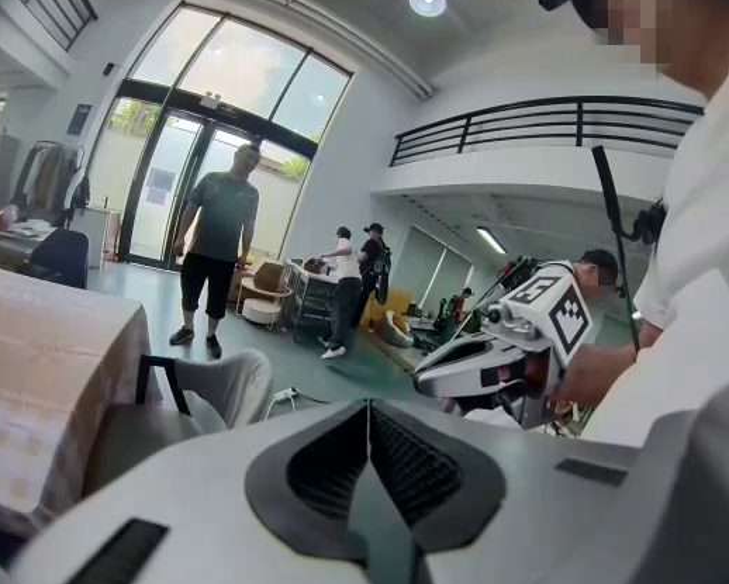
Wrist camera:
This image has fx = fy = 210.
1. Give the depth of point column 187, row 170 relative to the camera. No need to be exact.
Roughly 244 cm from the viewpoint.
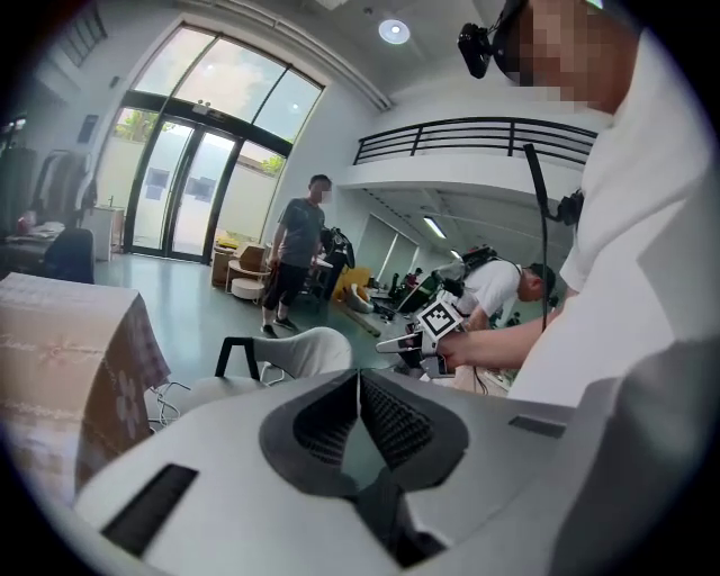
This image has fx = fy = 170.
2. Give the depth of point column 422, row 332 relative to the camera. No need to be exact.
Roughly 33 cm from the viewpoint.
